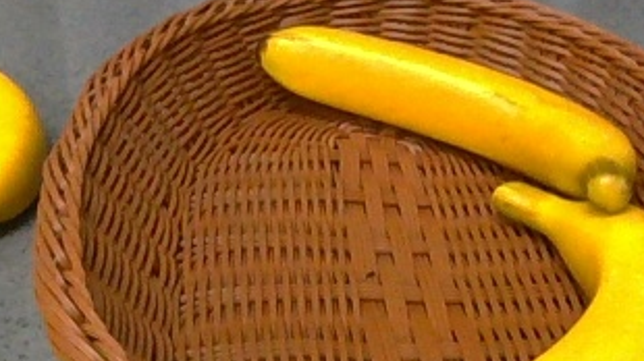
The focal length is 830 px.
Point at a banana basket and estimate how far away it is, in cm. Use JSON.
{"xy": [283, 281], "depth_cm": 32.4}
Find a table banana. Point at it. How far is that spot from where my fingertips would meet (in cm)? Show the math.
Where the fingertips would meet: pixel (296, 299), depth ≈ 10.0 cm
Table banana: pixel (468, 104), depth ≈ 37.8 cm
Forward = object depth − fingertip depth = 37.8 − 10.0 = 27.8 cm
Right of the fingertips ≈ 10.0 cm
Down from the fingertips ≈ -2.7 cm
Distance = √(forward² + right² + down²) = √(27.8² + 10.0² + (-2.7)²) = 29.7 cm
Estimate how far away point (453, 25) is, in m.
0.432
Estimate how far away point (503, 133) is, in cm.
36.6
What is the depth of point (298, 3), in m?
0.433
